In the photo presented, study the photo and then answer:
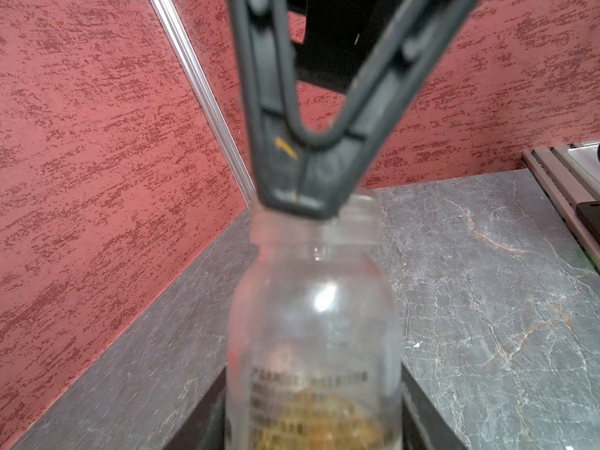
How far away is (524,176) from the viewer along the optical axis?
1.464 ft

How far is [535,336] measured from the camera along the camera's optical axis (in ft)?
0.797

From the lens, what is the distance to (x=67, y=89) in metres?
0.471

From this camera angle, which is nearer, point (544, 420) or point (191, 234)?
point (544, 420)

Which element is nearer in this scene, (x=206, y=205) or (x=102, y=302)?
(x=102, y=302)

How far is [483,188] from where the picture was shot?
0.461 meters

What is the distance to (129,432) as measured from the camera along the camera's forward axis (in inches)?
12.84

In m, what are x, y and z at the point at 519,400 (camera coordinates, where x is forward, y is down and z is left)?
(0.210, 0.142, -0.191)

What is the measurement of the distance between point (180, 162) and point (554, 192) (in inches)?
30.26

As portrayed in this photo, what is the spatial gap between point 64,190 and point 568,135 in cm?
94.1

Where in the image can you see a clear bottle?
(314,311)

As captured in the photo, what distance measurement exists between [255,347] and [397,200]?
0.531m

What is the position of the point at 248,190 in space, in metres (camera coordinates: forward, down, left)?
(0.850, -0.107, 0.169)

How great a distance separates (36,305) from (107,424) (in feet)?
0.725

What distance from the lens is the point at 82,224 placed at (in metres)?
0.480

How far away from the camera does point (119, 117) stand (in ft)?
1.782

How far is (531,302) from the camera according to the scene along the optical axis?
0.270 metres

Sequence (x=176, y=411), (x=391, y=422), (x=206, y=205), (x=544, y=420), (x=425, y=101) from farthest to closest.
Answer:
(x=206, y=205), (x=425, y=101), (x=176, y=411), (x=544, y=420), (x=391, y=422)
